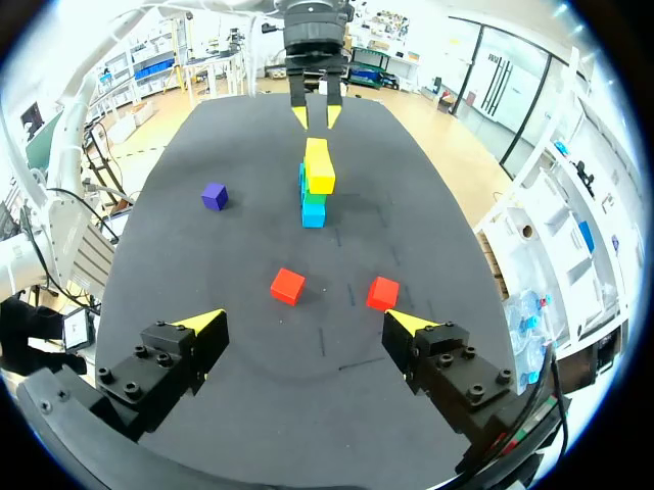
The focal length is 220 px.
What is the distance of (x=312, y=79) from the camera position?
2.85 m

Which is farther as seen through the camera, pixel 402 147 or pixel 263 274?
pixel 402 147

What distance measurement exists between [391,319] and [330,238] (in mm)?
226

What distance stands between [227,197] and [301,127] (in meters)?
0.29

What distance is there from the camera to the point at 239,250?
289mm

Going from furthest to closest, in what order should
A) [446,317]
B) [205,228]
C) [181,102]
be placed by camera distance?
[181,102] > [205,228] > [446,317]

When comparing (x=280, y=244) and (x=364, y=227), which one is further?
(x=364, y=227)

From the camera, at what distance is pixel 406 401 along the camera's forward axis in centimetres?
19.1

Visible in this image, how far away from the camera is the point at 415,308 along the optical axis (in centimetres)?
26.4

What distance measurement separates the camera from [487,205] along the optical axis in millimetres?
1680

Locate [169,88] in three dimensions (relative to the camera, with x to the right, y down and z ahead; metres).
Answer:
(-2.952, -3.072, 2.866)

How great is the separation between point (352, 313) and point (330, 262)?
0.08 meters

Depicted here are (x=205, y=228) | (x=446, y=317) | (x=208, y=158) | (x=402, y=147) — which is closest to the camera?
(x=446, y=317)

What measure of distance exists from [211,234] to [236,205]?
0.07 m

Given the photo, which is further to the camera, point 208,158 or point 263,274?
point 208,158

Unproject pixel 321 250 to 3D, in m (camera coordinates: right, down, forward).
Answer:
(0.011, 0.018, 0.302)

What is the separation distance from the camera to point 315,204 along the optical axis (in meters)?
0.30

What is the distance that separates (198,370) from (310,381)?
0.595 feet

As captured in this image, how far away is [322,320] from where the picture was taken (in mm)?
248

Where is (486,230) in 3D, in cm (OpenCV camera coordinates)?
(132.0, -5.8, 125.0)

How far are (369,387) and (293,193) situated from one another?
1.021 feet

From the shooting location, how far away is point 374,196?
1.230 feet

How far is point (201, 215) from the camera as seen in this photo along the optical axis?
1.035ft
